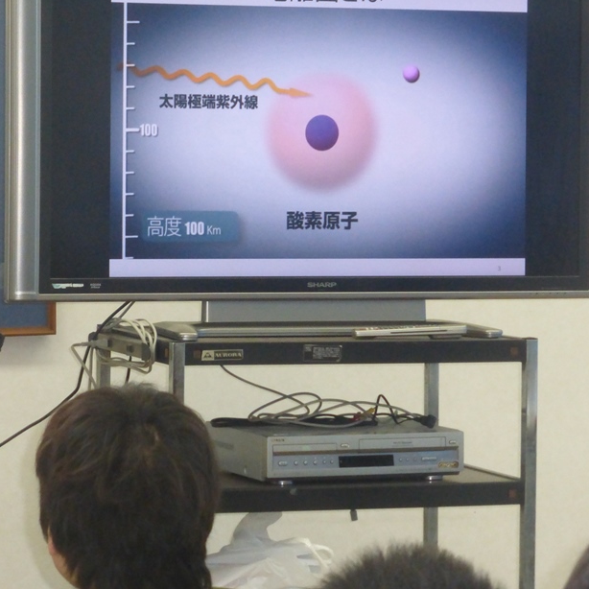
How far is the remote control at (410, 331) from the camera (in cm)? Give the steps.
Opposite edges: (353, 332), (467, 329)
Actual size across the line of sight: about 22.6 cm
Size in the image = sqrt((467 - 353)^2 + (332 - 329)^2) = 114 px
Focal length: about 2750 px
Depth = focal length * actual size / size in the image = 2750 * 22.6 / 114 = 545.2 cm
